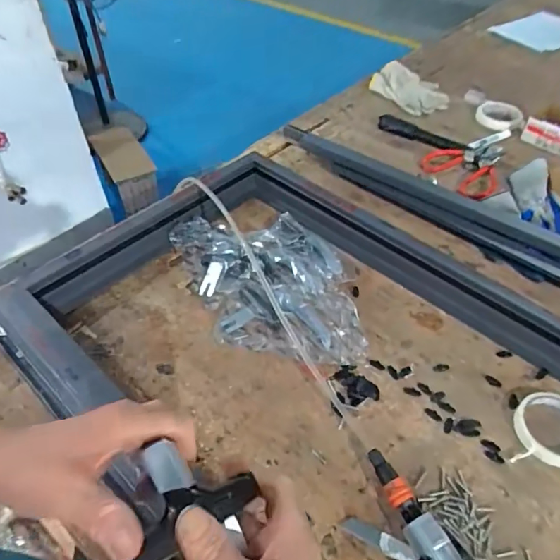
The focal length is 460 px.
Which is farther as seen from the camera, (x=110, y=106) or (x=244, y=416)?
(x=110, y=106)

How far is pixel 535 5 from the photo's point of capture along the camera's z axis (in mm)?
1486

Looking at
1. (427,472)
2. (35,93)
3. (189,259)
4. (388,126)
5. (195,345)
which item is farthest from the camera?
(35,93)

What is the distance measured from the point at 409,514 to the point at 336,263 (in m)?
0.370

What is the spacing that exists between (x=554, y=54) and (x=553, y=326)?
40.54 inches

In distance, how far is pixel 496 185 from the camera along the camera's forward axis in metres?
0.918

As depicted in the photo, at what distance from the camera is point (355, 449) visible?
22.30 inches

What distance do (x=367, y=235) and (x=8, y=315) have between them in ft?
1.820

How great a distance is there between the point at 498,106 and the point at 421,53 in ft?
1.006

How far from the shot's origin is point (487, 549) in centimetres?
48.6

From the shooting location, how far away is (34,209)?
1.586 m

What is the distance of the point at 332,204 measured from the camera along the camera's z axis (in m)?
0.801

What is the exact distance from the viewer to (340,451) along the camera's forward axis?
564mm

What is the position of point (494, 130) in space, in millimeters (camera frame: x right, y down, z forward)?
(491, -343, 1058)

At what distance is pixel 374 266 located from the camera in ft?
2.572

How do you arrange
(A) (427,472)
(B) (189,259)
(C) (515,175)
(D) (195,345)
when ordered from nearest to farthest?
1. (A) (427,472)
2. (D) (195,345)
3. (B) (189,259)
4. (C) (515,175)

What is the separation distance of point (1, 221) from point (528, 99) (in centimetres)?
164.1

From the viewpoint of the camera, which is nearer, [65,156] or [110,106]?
[65,156]

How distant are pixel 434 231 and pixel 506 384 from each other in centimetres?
31.5

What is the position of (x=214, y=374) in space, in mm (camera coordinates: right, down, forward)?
(-91, 132, 641)

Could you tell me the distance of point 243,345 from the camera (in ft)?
2.200

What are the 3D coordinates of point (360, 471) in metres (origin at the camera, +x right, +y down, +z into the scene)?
(0.096, 0.228, 0.551)

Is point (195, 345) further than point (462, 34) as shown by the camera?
No
